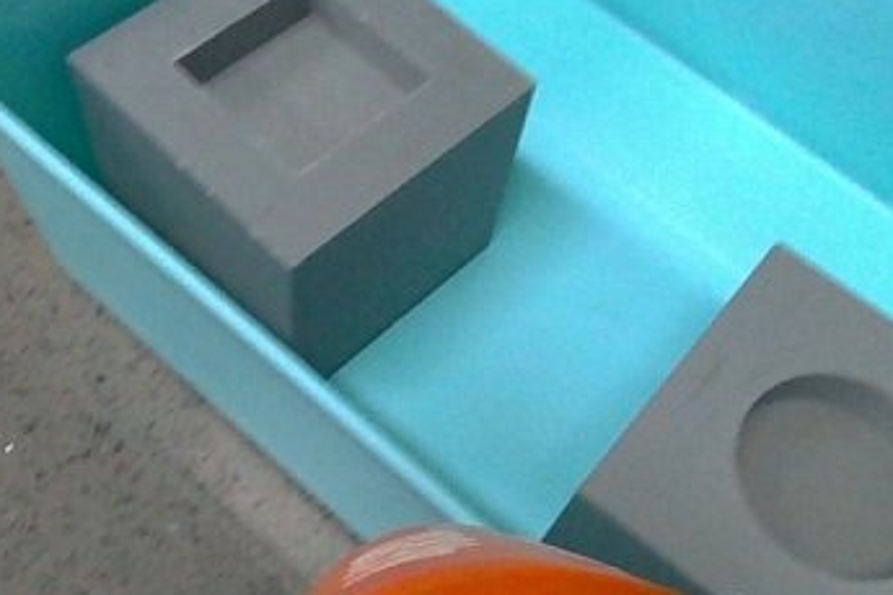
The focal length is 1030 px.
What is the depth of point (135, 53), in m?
0.274
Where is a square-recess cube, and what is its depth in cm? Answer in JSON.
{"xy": [293, 117], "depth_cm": 28.4}
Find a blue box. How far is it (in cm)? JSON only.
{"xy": [782, 47], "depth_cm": 35.6}
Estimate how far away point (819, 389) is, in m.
0.247
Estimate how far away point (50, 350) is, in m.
0.327
